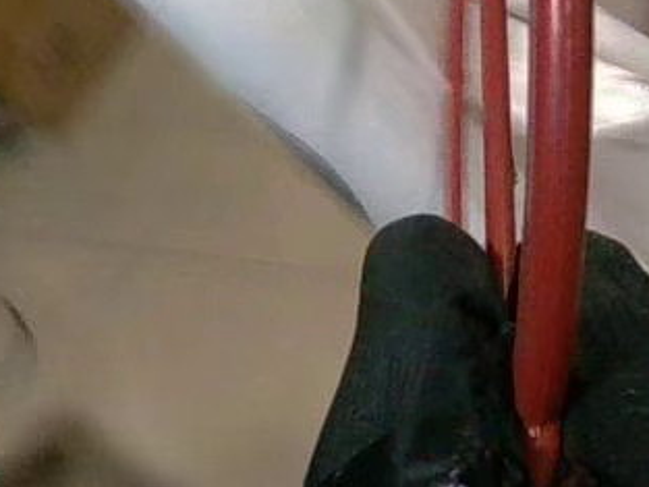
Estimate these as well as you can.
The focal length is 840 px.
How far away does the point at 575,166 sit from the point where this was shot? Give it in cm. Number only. 6.0
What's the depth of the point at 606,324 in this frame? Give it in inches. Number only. 2.8
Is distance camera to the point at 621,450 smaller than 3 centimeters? no
